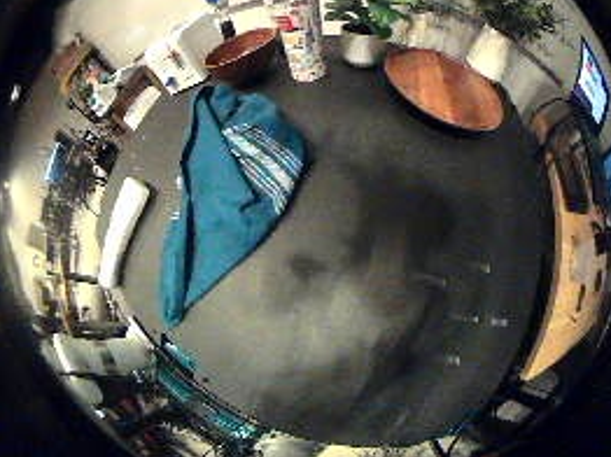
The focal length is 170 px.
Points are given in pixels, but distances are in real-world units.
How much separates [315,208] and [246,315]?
0.585ft

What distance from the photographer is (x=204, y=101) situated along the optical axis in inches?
8.30

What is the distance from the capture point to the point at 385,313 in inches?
7.81

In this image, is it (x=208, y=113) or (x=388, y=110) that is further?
(x=388, y=110)

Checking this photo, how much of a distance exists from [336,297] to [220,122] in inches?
11.87

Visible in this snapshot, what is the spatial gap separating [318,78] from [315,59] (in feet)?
0.15

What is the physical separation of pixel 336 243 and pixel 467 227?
7.52 inches

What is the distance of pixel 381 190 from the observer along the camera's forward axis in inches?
8.81

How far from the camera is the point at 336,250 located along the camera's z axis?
0.22 meters

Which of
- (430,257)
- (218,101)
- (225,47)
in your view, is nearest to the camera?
(430,257)

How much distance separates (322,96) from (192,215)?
318 mm

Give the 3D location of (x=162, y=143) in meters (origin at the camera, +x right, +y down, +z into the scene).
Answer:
(-0.378, -0.197, 0.339)

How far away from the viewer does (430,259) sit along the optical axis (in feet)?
0.64

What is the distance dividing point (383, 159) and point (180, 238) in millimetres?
331

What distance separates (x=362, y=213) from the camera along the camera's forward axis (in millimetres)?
224

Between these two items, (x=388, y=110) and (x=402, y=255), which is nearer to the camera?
(x=402, y=255)

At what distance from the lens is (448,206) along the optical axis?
0.20m

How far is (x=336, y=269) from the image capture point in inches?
8.62

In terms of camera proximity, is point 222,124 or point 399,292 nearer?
point 399,292

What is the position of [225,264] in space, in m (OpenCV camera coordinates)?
(-0.113, 0.054, 0.238)

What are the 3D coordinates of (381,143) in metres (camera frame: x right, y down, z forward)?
(0.118, -0.129, 0.234)

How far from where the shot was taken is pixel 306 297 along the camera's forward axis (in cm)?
22.1

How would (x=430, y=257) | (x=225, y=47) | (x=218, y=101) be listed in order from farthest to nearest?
(x=225, y=47) → (x=218, y=101) → (x=430, y=257)
